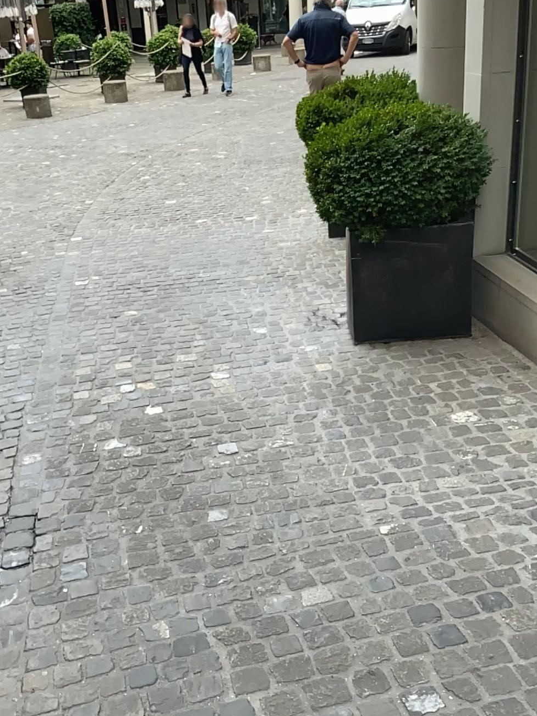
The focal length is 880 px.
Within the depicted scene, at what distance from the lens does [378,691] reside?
2.16m

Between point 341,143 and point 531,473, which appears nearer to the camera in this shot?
point 531,473

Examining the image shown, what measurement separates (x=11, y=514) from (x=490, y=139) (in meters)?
3.00

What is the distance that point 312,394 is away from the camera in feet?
13.1

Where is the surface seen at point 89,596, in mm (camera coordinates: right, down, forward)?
(-549, 735, 2667)

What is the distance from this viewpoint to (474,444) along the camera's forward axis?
11.1ft

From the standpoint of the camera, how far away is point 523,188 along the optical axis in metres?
4.71

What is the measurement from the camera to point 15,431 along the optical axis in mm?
3897

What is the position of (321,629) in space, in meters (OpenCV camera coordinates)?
(0.15, 0.75, 2.41)

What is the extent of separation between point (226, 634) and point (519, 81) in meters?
3.30

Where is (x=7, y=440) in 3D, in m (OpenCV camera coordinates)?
(-1.14, 0.36, 3.82)

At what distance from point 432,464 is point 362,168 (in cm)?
162

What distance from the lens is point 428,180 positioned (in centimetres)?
421

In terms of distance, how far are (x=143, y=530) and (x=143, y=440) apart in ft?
2.43

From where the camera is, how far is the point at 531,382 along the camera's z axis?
394cm

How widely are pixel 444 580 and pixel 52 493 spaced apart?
155 cm

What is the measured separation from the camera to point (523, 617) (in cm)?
238

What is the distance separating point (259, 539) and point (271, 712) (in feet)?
2.68

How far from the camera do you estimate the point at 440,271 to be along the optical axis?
176 inches
